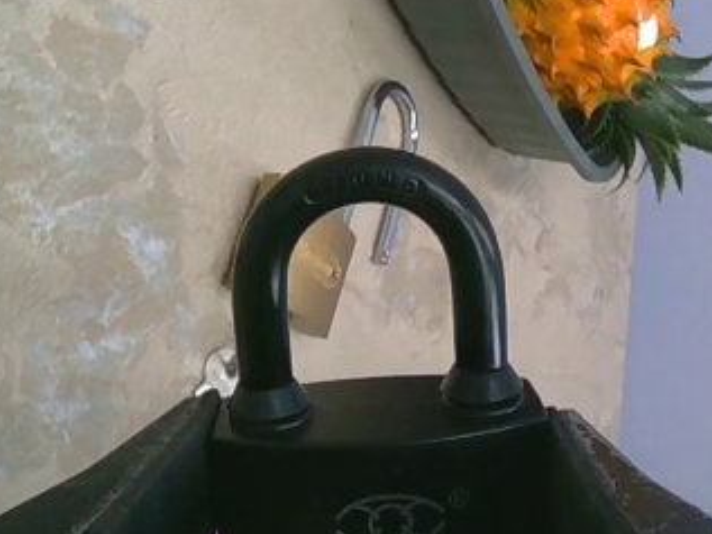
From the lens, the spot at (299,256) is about 33.0 cm away.
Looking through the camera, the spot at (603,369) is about 68.5 cm away.
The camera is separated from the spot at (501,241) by 51.5 cm.
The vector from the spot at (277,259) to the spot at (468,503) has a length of 4.5 cm.
